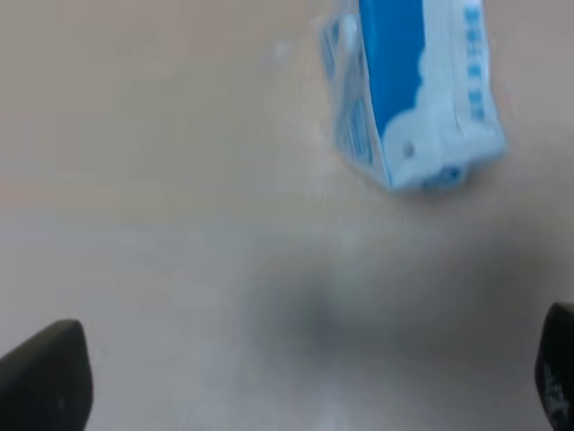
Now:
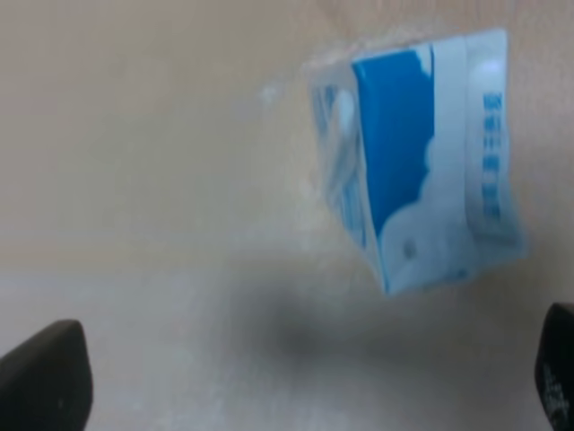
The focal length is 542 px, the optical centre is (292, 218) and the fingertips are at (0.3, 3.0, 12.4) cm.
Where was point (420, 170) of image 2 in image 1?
[415, 80]
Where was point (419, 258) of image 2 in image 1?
[417, 155]
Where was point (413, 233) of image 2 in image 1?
[412, 135]
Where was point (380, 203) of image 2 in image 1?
[382, 107]
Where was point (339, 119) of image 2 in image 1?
[344, 43]
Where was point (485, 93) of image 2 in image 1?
[466, 8]
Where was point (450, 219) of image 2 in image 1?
[442, 119]
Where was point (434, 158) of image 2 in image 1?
[426, 67]
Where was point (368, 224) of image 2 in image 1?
[373, 136]
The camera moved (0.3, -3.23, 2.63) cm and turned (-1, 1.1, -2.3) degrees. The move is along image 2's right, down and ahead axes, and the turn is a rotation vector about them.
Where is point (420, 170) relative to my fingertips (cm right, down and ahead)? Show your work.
Match in image 1: (415, 80)
Lens distortion: small
With the camera's turn undone = (415, 80) rotated by (1, -1.1, 2.3) degrees = (410, 75)
Parallax in y = 75 - 170 = -95 px
Pixels from centre = 75 - 218 = -143 px
Depth = (focal length · move down - pixels from centre · move ahead) / parallax = (542 · (-3.23) - (-143) · 2.63) / (-95) = (-1750.66 - (-376.09)) / (-95) = -1374.57 / (-95) = 14.5 cm
Right of the camera = (x - centre x) · depth / focal length = (420 - 292) · 14.5 / 542 = 3.4 cm
Down from the camera = (y - centre y) · depth / focal length = (170 - 218) · 14.5 / 542 = -1.3 cm
From the fingertips = (right, down, depth) - fingertips = (3.4, -1.3, 14.5) - (0.3, 3.0, 12.4) = (3.1, -4.3, 2.1) cm
Between the fingers? no
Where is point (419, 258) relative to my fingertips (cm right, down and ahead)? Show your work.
Match in image 1: (417, 155)
Lens distortion: small
With the camera's turn undone = (417, 155) rotated by (1, -1.1, 2.3) degrees = (409, 151)
Parallax in y = 151 - 258 = -107 px
Pixels from centre = 151 - 218 = -67 px
Depth = (focal length · move down - pixels from centre · move ahead) / parallax = (542 · (-3.23) - (-67) · 2.63) / (-107) = (-1750.66 - (-176.21)) / (-107) = -1574.45 / (-107) = 14.7 cm
Right of the camera = (x - centre x) · depth / focal length = (419 - 292) · 14.7 / 542 = 3.4 cm
Down from the camera = (y - centre y) · depth / focal length = (258 - 218) · 14.7 / 542 = 1.1 cm
From the fingertips = (right, down, depth) - fingertips = (3.4, 1.1, 14.7) - (0.3, 3.0, 12.4) = (3.1, -1.9, 2.3) cm
Between the fingers? no
